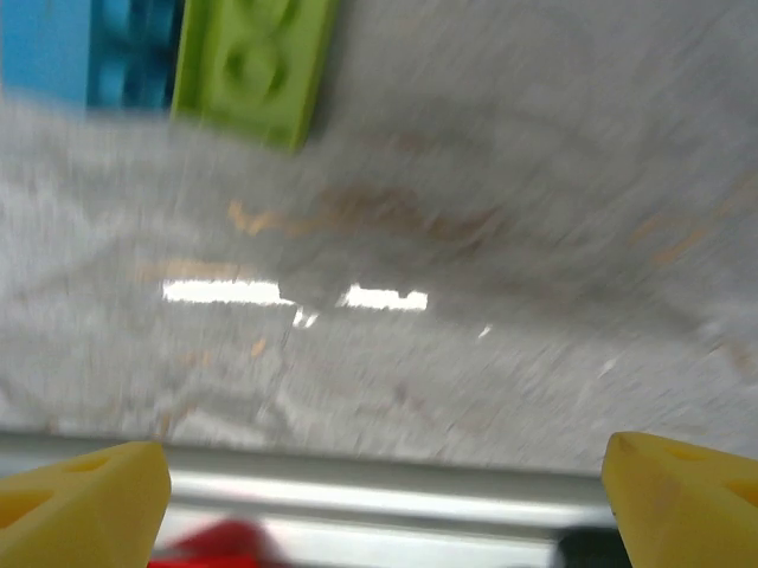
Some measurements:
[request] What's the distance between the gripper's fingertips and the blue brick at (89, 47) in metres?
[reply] The fingertips are 0.103 m from the blue brick at (89, 47).
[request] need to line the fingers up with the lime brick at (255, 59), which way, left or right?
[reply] Left, I think.
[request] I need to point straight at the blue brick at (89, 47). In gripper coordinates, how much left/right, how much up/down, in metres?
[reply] The alignment correction needed for the blue brick at (89, 47) in gripper coordinates is 0.060 m to the left and 0.076 m up.
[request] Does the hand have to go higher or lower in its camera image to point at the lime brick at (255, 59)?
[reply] Needs to go up.
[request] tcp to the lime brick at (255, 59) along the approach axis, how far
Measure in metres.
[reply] About 0.053 m, forward only.
